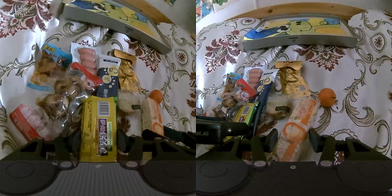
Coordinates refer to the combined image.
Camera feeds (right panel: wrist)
Prompt: What distance separates the small orange fruit seen at (327, 97) from the camera?
Response: 20.3 cm.

Prompt: What distance separates the long orange-and-white packet seen at (299, 128) from the camera?
Response: 15.2 cm.

Prompt: What distance separates point (253, 143) from the camera?
Response: 7.9 cm.

Prompt: What distance separates point (214, 28) from the camera?
Response: 32.5 cm.

Prompt: What distance separates point (333, 41) from the camera?
Response: 26.8 cm.

